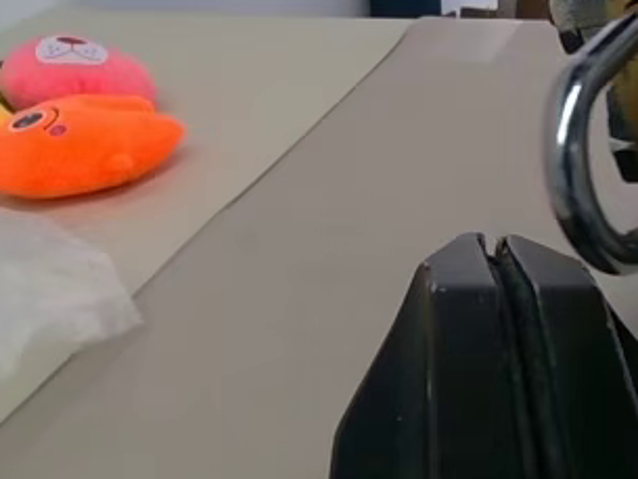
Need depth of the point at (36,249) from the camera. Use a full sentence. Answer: The camera sees the point at (36,249) at a depth of 32.8 cm.
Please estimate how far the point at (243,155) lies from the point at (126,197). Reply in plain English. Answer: Straight-line distance, the point at (243,155) to the point at (126,197): 7.2 cm.
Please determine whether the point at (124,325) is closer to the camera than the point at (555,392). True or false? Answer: False.
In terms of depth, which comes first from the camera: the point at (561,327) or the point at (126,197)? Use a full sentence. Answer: From the camera's viewpoint, the closer of the point at (561,327) and the point at (126,197) is the point at (561,327).
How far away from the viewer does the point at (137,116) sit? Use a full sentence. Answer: The camera sees the point at (137,116) at a depth of 46.9 cm.
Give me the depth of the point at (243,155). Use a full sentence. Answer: The image puts the point at (243,155) at a depth of 48.5 cm.
